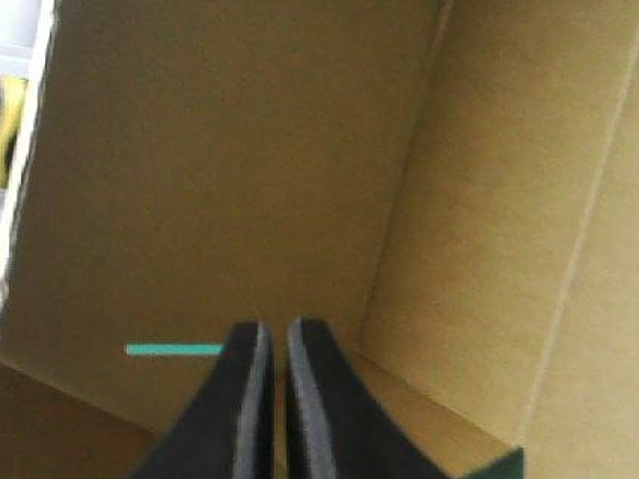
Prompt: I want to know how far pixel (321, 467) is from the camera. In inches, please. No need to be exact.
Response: 3 in

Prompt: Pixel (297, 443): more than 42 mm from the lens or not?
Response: yes

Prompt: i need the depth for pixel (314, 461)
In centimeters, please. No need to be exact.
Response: 8 cm

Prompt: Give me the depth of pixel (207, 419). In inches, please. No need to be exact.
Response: 3 in

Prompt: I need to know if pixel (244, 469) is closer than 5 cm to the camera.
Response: no

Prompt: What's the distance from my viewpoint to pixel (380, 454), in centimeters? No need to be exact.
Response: 8 cm

